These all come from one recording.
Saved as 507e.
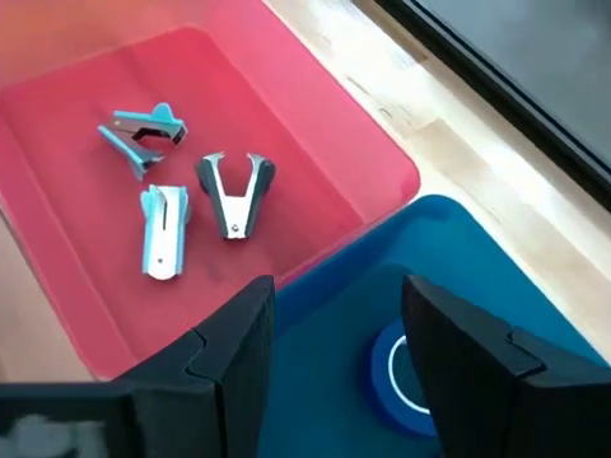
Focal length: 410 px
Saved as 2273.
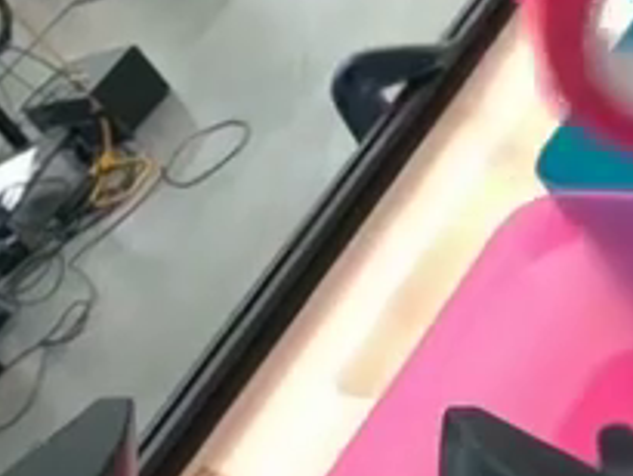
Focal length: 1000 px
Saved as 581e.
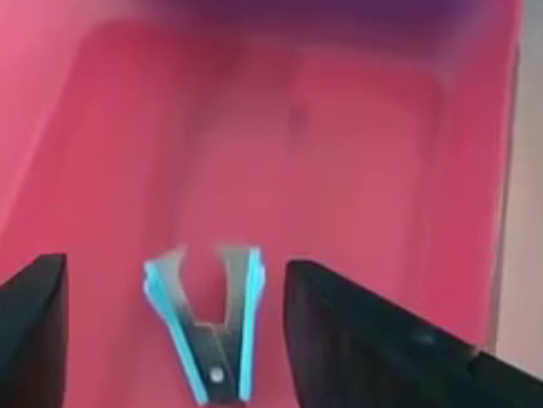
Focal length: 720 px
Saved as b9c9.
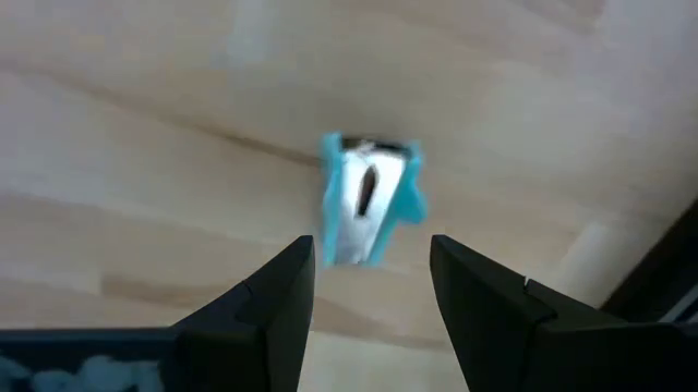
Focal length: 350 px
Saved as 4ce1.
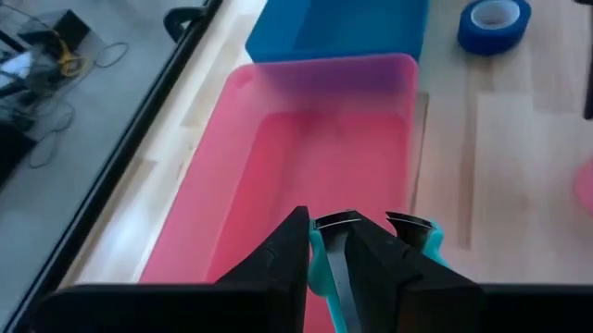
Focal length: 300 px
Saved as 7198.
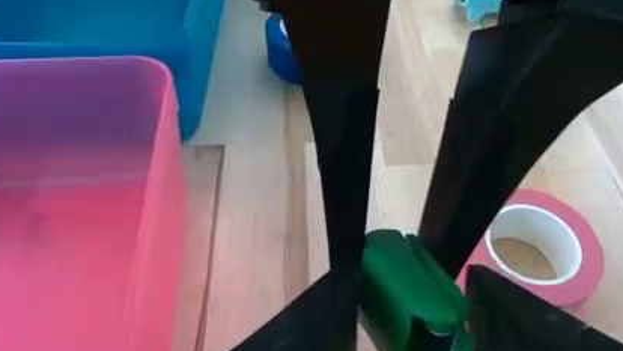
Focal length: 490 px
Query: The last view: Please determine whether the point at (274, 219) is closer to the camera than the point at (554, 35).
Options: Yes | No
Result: No
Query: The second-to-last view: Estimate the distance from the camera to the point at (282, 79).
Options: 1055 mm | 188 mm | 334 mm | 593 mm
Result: 334 mm
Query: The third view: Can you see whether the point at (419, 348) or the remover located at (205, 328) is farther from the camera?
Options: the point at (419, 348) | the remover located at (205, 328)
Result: the remover located at (205, 328)
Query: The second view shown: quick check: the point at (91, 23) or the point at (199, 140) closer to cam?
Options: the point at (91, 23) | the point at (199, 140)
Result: the point at (199, 140)
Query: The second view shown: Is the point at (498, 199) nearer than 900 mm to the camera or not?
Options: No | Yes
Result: Yes
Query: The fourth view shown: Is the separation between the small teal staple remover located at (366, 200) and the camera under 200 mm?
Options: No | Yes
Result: Yes
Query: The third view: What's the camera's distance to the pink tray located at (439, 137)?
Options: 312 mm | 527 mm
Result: 312 mm
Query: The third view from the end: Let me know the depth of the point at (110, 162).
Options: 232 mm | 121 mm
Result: 121 mm
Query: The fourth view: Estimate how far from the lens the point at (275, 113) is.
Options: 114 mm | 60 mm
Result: 114 mm
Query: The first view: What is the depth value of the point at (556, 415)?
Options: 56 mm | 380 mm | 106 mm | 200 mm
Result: 56 mm
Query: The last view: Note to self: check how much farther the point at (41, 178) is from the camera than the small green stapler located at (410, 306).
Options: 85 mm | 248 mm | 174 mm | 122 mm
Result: 174 mm
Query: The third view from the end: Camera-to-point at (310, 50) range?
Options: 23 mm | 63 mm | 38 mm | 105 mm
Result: 105 mm
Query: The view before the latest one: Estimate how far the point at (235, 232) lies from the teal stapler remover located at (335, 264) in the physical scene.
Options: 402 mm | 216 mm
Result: 216 mm
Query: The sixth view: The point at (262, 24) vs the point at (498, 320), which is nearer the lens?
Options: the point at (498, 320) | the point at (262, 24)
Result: the point at (498, 320)
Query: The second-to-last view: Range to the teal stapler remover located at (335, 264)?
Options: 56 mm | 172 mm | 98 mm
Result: 98 mm
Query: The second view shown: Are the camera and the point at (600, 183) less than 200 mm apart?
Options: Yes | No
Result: No
